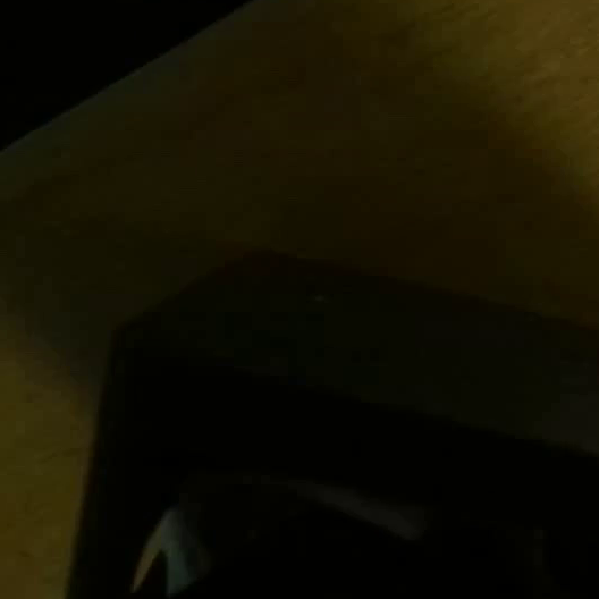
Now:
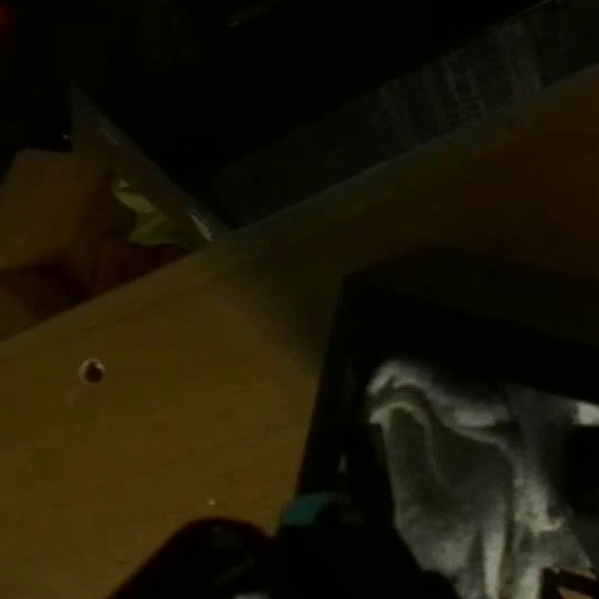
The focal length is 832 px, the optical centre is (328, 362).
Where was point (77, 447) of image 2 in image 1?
out of view
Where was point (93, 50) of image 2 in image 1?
out of view
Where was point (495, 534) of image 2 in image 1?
out of view
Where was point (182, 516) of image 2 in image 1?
out of view
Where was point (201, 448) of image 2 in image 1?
out of view
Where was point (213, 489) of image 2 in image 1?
out of view
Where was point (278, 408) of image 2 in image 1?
out of view
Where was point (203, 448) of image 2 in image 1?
out of view
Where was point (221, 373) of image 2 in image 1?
out of view
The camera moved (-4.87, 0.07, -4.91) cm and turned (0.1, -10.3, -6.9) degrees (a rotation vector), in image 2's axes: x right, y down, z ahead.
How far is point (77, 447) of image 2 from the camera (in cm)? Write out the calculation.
Match in image 1: out of view, so can't triangulate
Depth ≈ 32.8 cm
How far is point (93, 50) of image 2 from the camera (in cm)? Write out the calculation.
Match in image 1: out of view, so can't triangulate
Depth ≈ 125.6 cm
